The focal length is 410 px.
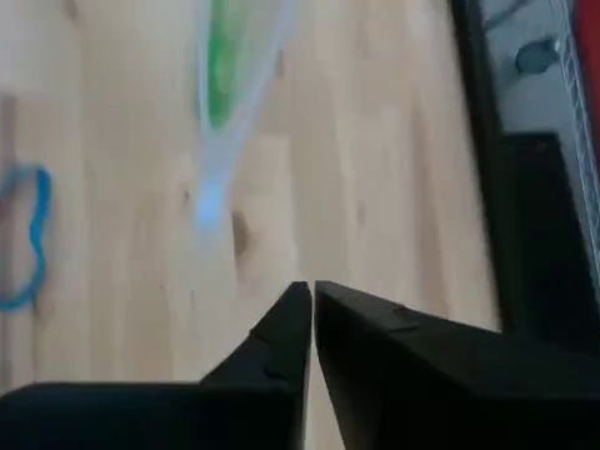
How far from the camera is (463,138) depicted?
37.1 centimetres

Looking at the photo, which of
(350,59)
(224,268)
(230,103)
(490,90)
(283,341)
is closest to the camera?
(283,341)

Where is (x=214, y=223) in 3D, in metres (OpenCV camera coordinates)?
(-0.055, -0.001, 0.256)

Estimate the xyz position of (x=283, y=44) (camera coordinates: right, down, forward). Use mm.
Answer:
(-13, -134, 301)

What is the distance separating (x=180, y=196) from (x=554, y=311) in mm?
600

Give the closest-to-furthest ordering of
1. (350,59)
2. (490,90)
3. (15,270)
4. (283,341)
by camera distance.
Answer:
1. (283,341)
2. (15,270)
3. (350,59)
4. (490,90)

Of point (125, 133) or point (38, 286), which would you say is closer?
point (38, 286)

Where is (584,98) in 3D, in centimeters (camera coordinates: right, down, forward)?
(72.5, -32.5, 108.4)

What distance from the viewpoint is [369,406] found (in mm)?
71

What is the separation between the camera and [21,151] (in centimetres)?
21.3

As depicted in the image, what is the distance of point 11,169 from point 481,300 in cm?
35.2

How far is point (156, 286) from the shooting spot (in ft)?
0.767

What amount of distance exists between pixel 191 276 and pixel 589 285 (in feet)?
2.213

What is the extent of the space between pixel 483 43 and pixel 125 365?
390mm

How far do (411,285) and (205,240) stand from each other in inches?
6.48

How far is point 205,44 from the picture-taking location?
273 millimetres

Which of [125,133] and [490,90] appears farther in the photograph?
[490,90]

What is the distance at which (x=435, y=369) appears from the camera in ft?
0.169

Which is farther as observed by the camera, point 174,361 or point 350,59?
point 350,59

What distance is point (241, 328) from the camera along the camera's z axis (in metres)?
0.253

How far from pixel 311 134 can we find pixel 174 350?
176mm

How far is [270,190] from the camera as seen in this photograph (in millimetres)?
278

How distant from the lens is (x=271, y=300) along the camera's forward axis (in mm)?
266
